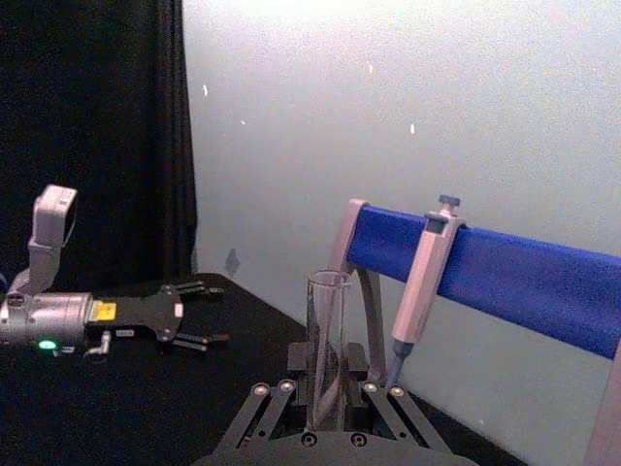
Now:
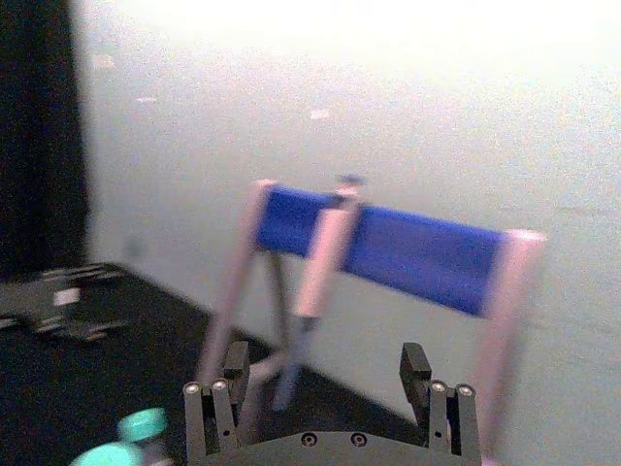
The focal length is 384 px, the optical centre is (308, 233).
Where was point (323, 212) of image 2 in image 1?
[418, 234]
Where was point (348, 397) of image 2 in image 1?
[447, 426]
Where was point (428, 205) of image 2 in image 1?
[538, 222]
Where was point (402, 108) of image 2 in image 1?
[504, 116]
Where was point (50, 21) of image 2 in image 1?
[163, 60]
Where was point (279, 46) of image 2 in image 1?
[369, 61]
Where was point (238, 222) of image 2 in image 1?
[329, 238]
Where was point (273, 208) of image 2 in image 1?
[364, 227]
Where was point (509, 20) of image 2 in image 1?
out of view
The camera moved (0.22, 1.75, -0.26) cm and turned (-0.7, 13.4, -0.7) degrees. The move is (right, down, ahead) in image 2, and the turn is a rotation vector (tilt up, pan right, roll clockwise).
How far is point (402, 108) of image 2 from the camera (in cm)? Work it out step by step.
Same point in image 1: (504, 116)
Lens distortion: small
With the camera's turn undone = (504, 116) rotated by (0.7, -13.4, 0.7) degrees = (403, 123)
Shift in y = 123 − 108 = 15 px
Pixels from centre = 123 − 233 = -110 px
Depth = (focal length × move down − pixels from centre × move ahead) / shift = (384 × 1.75 − (-110) × (-0.26)) / 15 = (672 − 28.6) / 15 = 643.4 / 15 = 42.9 cm
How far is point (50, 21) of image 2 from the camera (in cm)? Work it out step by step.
Same point in image 1: (163, 60)
Lens distortion: small
With the camera's turn undone = (163, 60) rotated by (0.7, -13.4, 0.7) degrees = (49, 29)
Shift in y = 29 − 21 = 8 px, too small to triangulate
Depth by eye ≈ 82.2 cm
